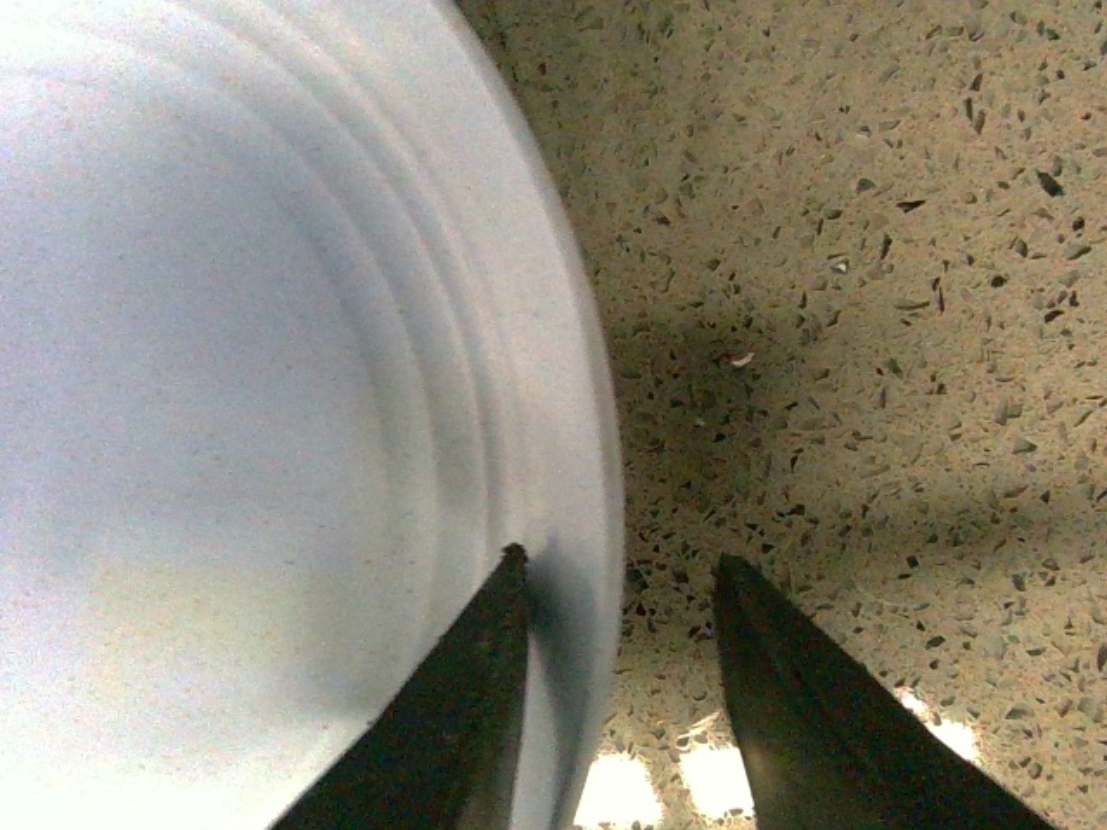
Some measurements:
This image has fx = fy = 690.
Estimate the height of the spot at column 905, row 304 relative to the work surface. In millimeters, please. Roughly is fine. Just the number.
0
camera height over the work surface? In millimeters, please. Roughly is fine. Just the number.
113
